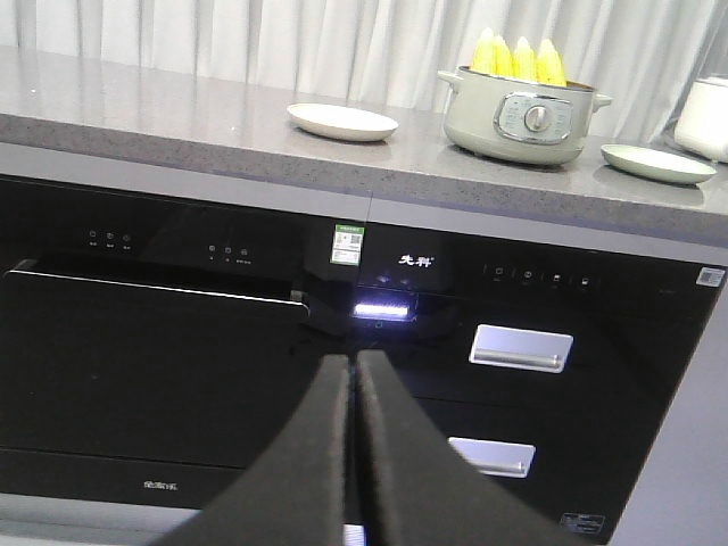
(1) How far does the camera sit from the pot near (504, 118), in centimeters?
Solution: 94.6
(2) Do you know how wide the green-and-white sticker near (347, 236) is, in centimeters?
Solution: 4.4
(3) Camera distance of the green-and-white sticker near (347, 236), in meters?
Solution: 0.872
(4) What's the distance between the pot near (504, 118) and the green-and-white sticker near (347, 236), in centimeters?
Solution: 33.6
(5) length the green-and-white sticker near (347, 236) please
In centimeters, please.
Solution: 6.4
